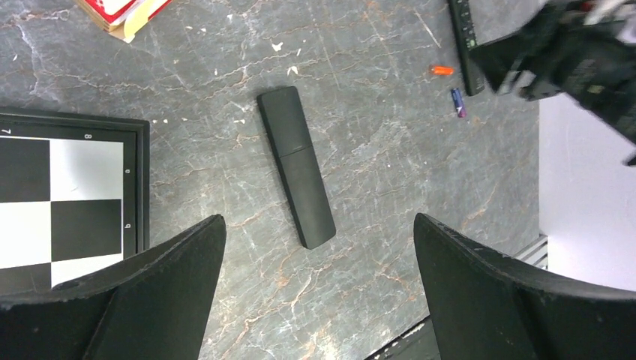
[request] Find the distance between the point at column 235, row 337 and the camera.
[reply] Close to 28 centimeters.
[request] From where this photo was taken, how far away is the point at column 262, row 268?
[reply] Estimated at 29 centimeters.
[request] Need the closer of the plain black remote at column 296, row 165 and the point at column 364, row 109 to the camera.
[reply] Closer: the plain black remote at column 296, row 165
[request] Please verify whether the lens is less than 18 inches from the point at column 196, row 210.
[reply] Yes.
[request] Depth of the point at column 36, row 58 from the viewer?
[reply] The depth is 19 centimeters.
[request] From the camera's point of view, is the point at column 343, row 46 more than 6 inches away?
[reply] Yes.
